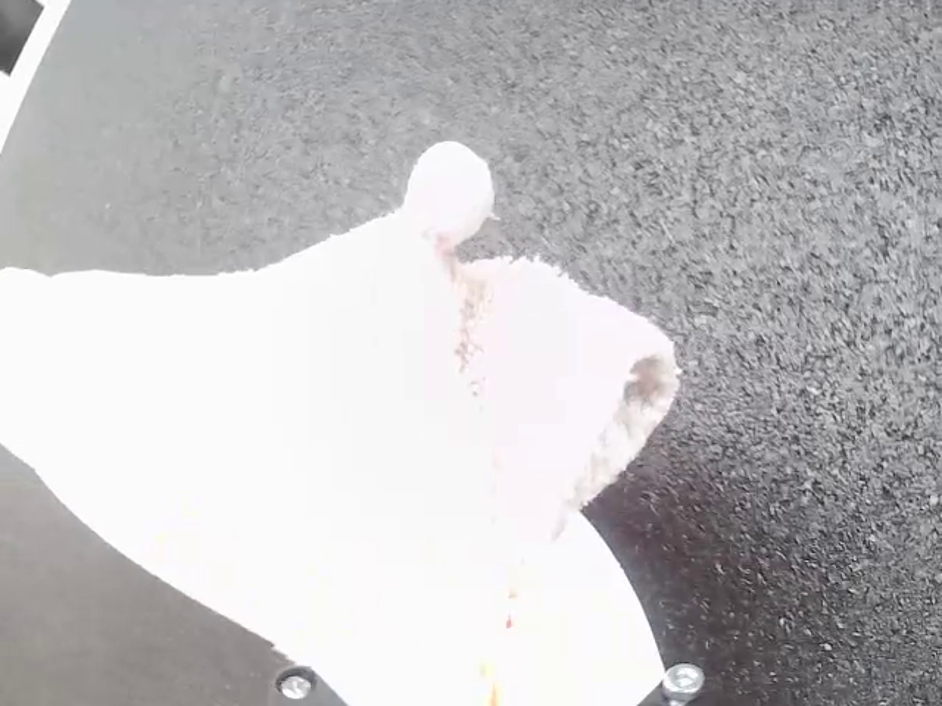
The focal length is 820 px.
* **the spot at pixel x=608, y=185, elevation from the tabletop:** 0.0 centimeters
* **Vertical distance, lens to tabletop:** 16.0 centimeters
